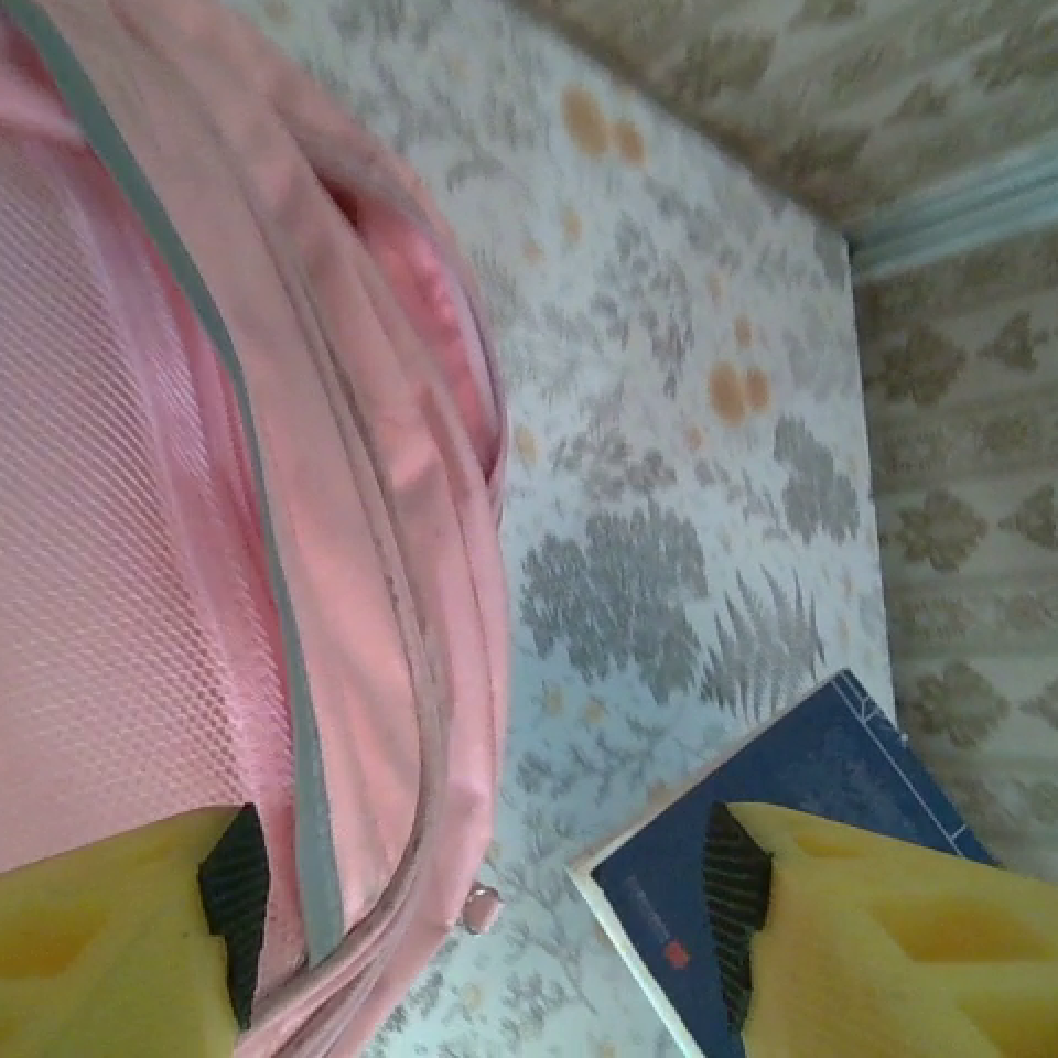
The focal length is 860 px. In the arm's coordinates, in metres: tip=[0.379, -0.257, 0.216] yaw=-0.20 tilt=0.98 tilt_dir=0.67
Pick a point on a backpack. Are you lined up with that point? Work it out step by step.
Backpack: pixel (133, 417)
Going straight down, the gripper lands at: (161, 806)
Offset right in the picture ≈ -0.009 m
Offset up in the picture ≈ 0.072 m
Picture right, in the arm's axes = (cos(yaw), sin(yaw)) = (cos(-0.20), sin(-0.20)) = (0.980, -0.199)
Picture up, in the arm's axes = (-sin(yaw), cos(yaw)) = (0.199, 0.980)
Move = offset right × picture right + offset up × picture up = -0.009 × (0.980, -0.199) + 0.072 × (0.199, 0.980) = (0.006, 0.072) m
Goal = tip + move = (0.379, -0.257) + (0.006, 0.072) = (0.385, -0.185) m
Length of the move = √(0.006² + 0.072²) = 0.072 m
Lined up (within 0.02 m)? 0.072 ≥ 0.02, so no
